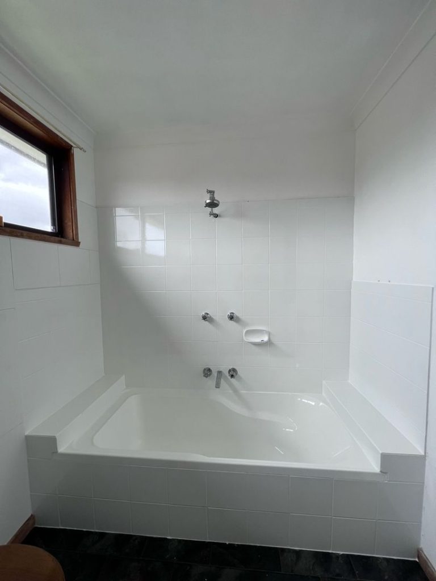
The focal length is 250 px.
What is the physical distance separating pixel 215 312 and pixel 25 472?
55.1 inches

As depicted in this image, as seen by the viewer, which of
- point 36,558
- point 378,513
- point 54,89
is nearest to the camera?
point 36,558

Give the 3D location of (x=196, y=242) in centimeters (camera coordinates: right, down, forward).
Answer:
(-16, -36, 185)

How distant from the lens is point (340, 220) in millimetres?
1746

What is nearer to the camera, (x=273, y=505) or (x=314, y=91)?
(x=273, y=505)

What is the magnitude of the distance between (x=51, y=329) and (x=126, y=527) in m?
1.14

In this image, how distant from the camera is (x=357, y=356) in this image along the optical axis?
1.69m

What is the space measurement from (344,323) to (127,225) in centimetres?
179

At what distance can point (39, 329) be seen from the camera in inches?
54.8

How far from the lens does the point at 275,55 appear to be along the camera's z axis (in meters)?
1.18

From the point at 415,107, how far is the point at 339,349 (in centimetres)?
145

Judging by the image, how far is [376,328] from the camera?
4.78 feet

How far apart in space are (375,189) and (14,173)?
2.06 metres

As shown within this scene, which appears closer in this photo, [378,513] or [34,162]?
[378,513]

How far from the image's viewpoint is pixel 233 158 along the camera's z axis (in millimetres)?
1785

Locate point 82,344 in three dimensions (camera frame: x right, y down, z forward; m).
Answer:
(-0.97, 0.38, 1.76)

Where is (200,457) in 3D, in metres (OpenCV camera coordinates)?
(-0.09, 0.84, 1.24)

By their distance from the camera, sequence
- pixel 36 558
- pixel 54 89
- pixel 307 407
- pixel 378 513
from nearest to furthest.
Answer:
pixel 36 558 < pixel 378 513 < pixel 54 89 < pixel 307 407

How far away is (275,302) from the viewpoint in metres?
1.83

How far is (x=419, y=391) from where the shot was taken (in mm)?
1118

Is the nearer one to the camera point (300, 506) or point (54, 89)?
point (300, 506)

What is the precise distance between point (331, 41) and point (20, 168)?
5.61 ft

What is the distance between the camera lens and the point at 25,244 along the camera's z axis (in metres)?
1.29
